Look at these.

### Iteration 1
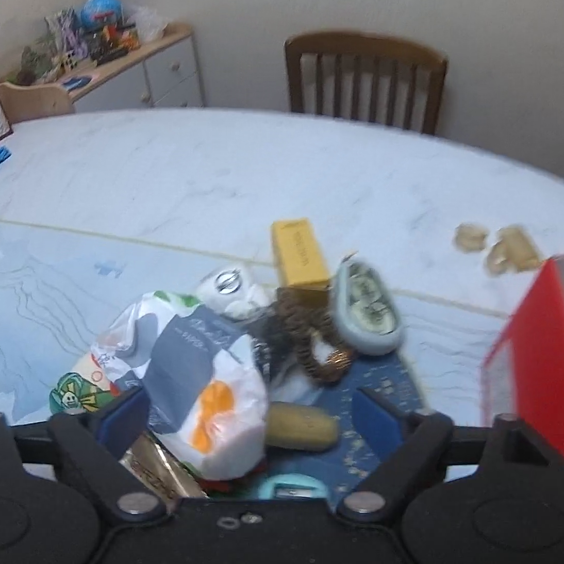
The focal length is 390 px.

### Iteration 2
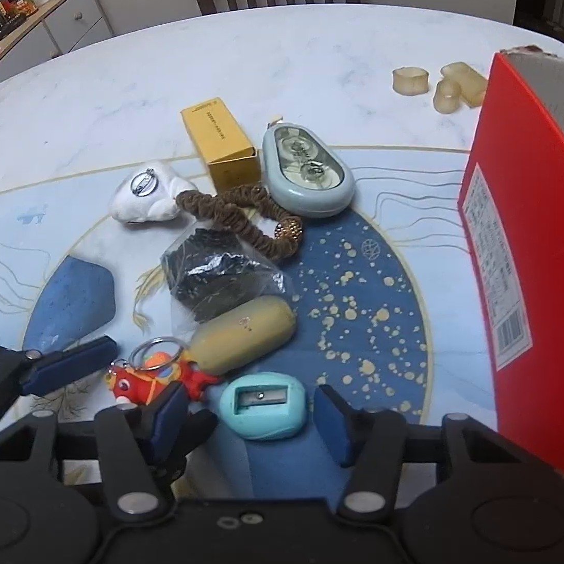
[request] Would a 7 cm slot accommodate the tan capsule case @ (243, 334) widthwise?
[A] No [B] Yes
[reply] [B] Yes
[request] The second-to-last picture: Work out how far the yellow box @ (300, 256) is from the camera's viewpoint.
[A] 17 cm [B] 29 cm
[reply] [B] 29 cm
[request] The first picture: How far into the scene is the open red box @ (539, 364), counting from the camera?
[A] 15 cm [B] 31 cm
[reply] [A] 15 cm
